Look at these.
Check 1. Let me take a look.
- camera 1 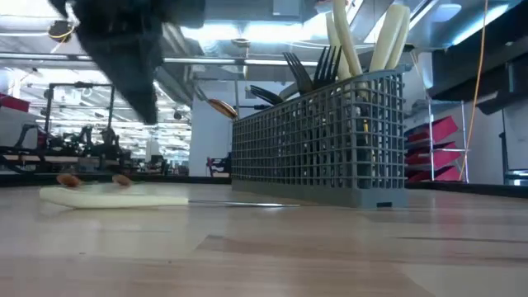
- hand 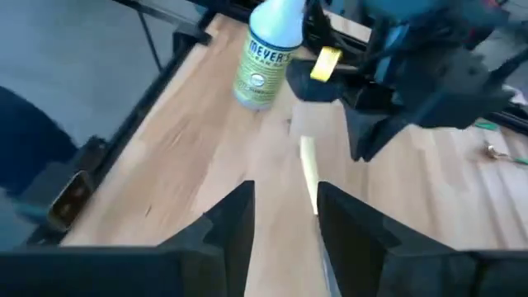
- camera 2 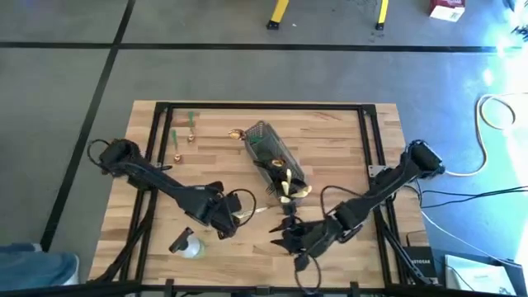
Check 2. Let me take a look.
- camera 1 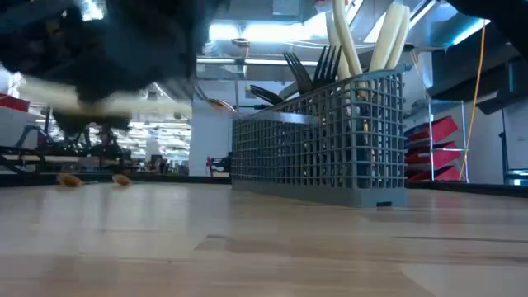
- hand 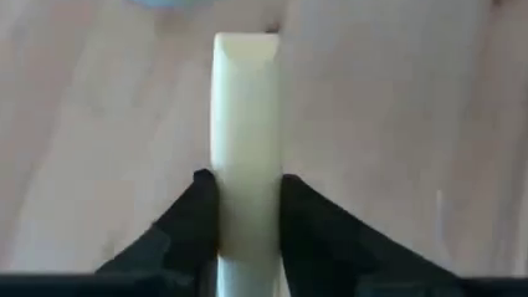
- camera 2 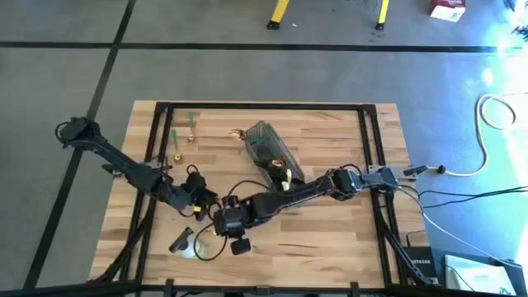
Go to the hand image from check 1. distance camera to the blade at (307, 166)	356 mm
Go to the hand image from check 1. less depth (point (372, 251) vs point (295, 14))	point (372, 251)
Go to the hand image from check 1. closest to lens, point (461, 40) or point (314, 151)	point (461, 40)
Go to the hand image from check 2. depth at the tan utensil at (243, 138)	105 mm
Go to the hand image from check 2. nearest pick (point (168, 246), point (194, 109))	point (168, 246)
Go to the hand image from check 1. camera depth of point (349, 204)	82 mm
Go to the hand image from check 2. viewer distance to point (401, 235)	188 mm
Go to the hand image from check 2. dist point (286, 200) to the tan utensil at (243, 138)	21 mm
